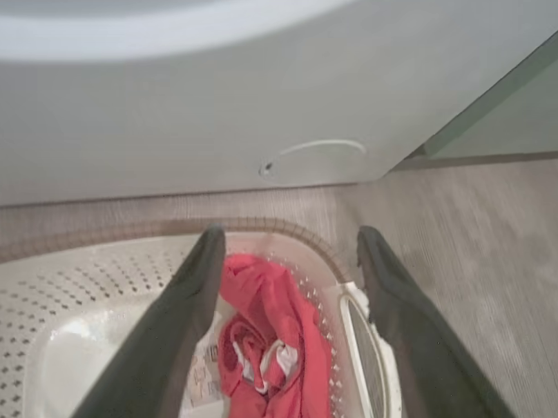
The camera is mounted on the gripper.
Operator: Find the distance between the glossy white washing machine at (137, 131) and the camera. Report lengths in centimeters. Just the number.
Robot: 24.2
Operator: How far does the camera sit from the spot at (267, 373)? Report lengths in centimeters. Just the number.
Robot: 29.5
Operator: Locate a crumpled bright red cloth garment and estimate the distance from the camera (centimeters).
Robot: (275, 365), 29.0 centimetres
Operator: quick check: the spot at (430, 114) or the spot at (363, 1) closer to cam?
Robot: spot at (363, 1)
